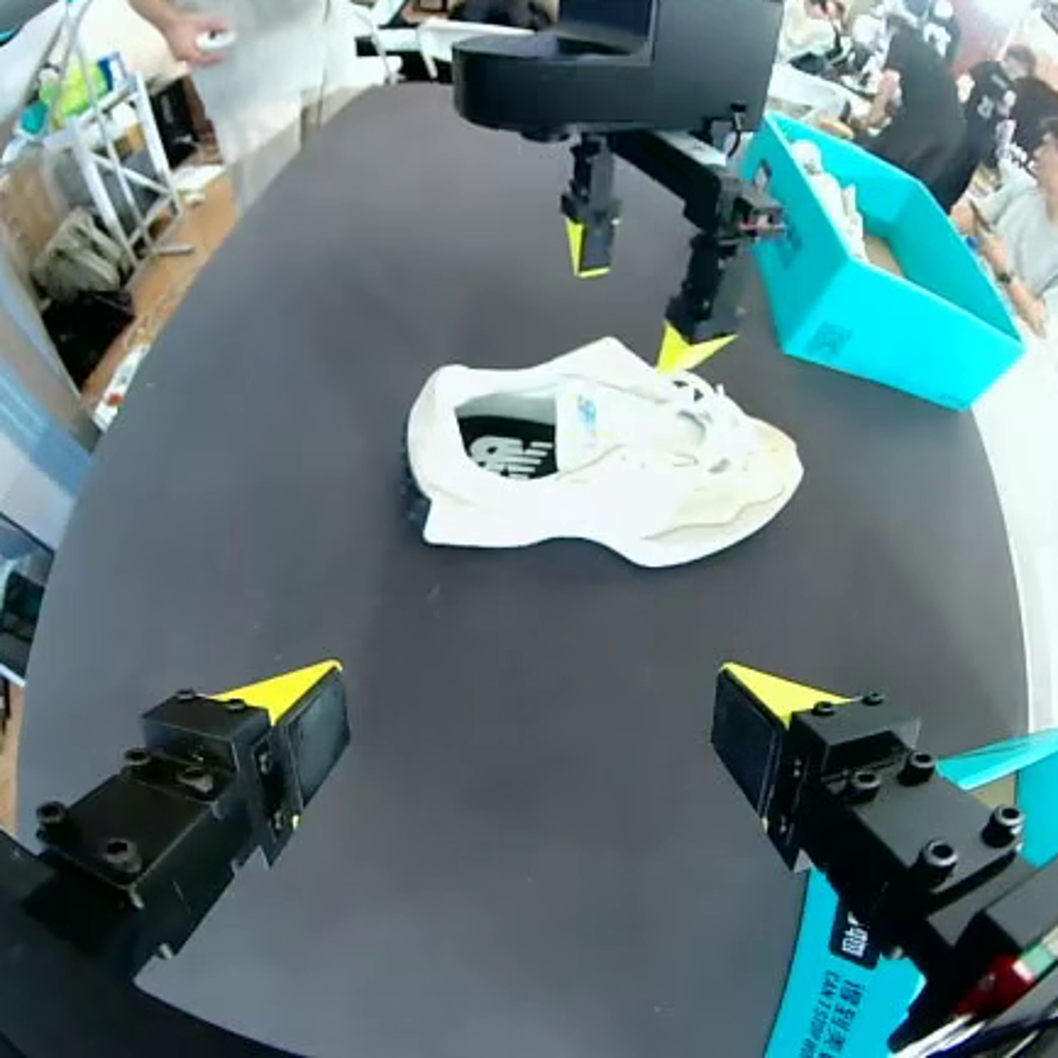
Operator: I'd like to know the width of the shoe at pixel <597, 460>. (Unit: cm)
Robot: Roughly 13.2 cm
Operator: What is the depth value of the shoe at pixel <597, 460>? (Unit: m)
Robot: Roughly 0.285 m
